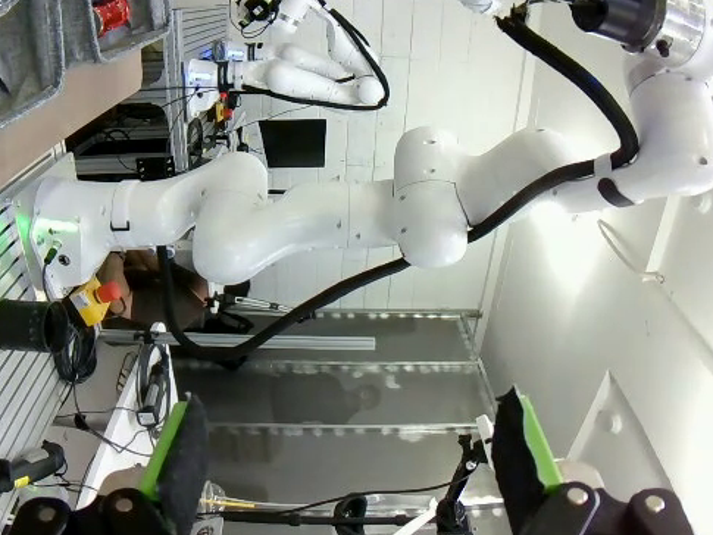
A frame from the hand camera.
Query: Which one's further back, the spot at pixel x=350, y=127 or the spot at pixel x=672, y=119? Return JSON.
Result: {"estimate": "spot at pixel x=350, y=127"}
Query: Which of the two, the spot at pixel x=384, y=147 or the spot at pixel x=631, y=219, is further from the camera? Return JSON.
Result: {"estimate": "spot at pixel x=384, y=147"}
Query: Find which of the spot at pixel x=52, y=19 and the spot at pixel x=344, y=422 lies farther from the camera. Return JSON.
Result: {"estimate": "spot at pixel x=344, y=422"}
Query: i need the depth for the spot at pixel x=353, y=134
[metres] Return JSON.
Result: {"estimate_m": 3.50}
